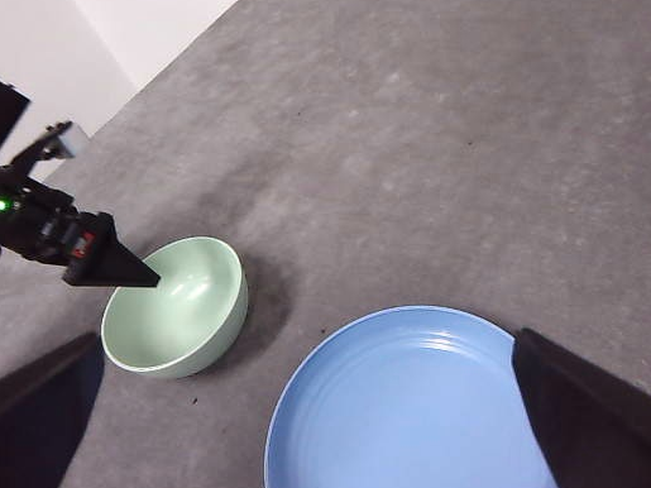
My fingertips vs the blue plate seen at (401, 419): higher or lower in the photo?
In the photo, the fingertips appear higher than the blue plate seen at (401, 419).
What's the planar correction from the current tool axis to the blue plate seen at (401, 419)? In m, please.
It's 0.064 m to the right and 0.206 m down.
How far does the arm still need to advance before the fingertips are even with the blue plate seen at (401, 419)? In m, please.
0.214 m more.
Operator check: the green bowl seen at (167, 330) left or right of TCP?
Confirmed: left.
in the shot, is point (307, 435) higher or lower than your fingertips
Point (307, 435) is lower in the shot.
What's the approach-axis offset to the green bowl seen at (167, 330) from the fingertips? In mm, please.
Roughly 358 mm.
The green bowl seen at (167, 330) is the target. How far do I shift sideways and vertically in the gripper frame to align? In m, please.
Aligning the claw with the green bowl seen at (167, 330) in the end effector's frame takes 0.133 m to the left and 0.228 m down.
